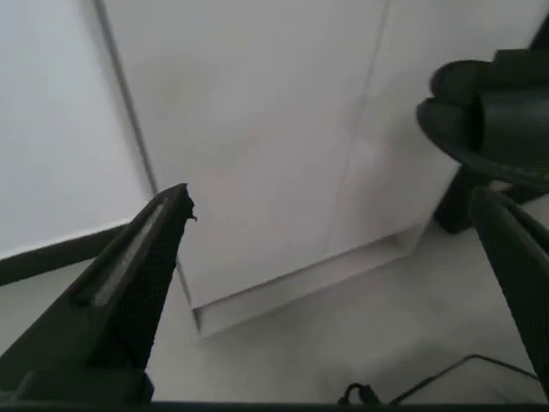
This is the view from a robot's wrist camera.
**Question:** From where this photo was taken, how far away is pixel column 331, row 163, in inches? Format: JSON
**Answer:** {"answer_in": 15.2}

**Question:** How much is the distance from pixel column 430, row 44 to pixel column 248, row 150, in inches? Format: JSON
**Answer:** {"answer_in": 7.8}

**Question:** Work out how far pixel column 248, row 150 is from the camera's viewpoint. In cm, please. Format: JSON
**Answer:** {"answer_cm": 32.0}

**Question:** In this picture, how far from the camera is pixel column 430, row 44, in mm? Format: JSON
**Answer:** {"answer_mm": 335}

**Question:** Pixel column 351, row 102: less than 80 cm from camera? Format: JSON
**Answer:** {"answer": true}

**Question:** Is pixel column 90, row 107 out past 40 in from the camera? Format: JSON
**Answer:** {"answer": false}

